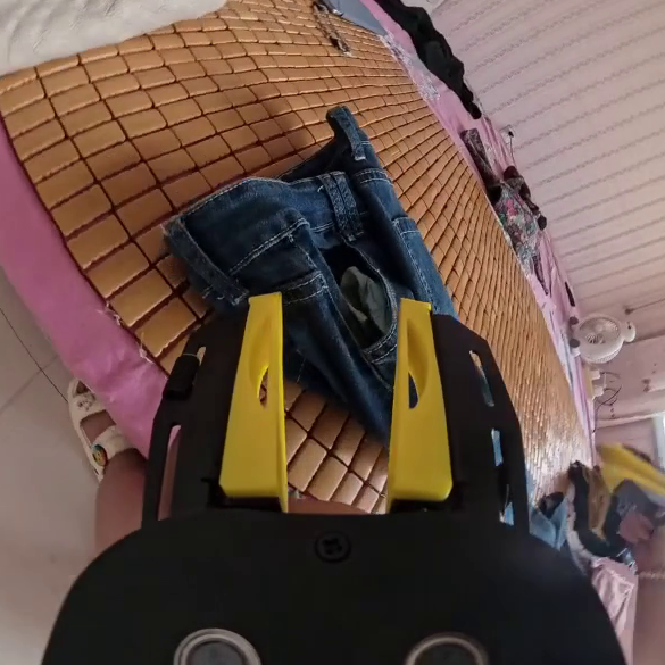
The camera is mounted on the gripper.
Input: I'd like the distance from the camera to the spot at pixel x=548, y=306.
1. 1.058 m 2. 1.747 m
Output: 1
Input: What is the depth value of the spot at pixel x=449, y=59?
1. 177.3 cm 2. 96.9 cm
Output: 2
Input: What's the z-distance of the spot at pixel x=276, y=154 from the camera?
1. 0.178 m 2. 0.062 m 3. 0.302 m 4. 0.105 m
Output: 3
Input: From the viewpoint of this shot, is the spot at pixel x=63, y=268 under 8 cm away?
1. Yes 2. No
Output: 2
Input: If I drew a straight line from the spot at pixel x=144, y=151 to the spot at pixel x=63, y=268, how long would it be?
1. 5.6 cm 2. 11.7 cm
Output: 2
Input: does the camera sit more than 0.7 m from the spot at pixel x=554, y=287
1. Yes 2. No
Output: 1
